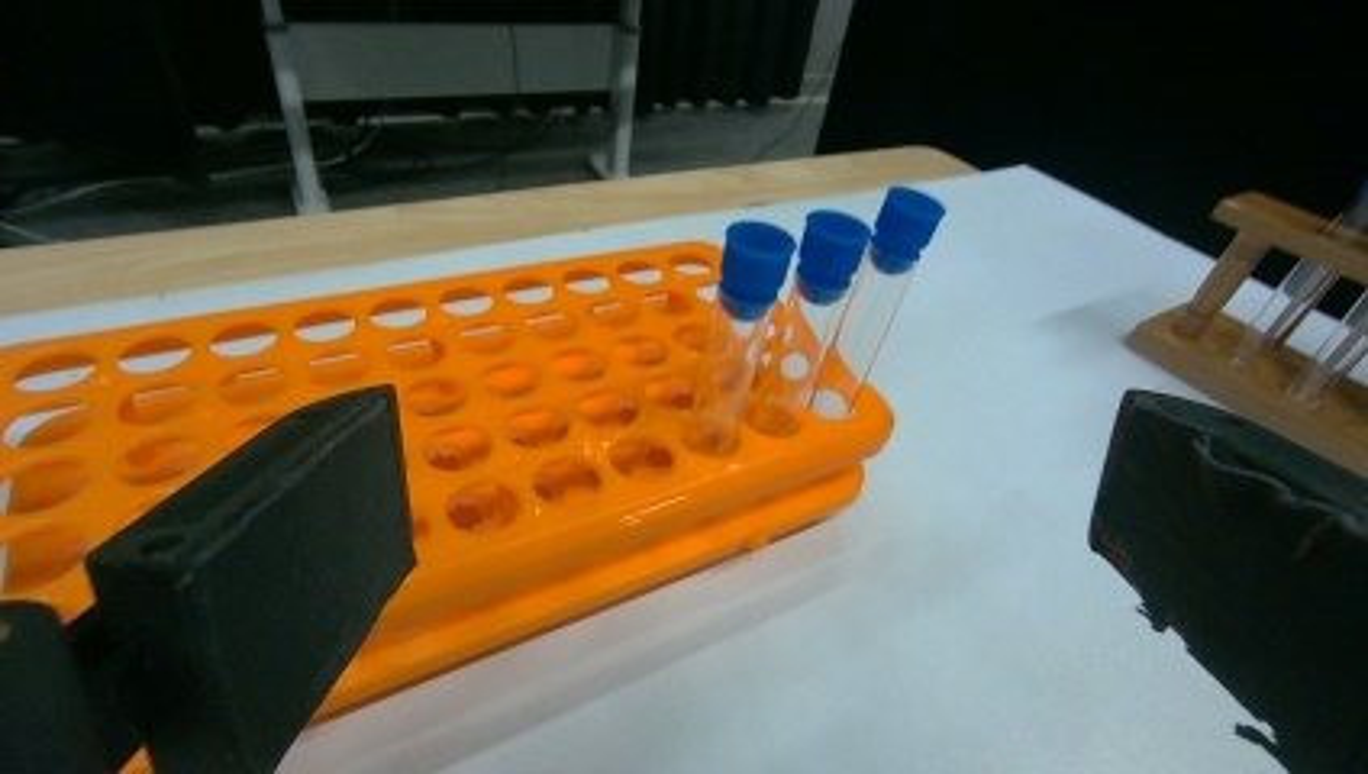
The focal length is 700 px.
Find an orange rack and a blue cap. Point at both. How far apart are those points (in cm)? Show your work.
Orange rack: pixel (533, 359), depth ≈ 22.1 cm
Blue cap: pixel (756, 253), depth ≈ 15.5 cm
Difference across the image ≈ 6.7 cm
Depth difference = 22.1 − 15.5 = 6.6 cm
Distance = √(difference across the image² + depth difference²) = √(6.7² + 6.6²) = 9.4 cm
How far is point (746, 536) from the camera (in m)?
0.22
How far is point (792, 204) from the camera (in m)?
0.46
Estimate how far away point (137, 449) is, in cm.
17.5
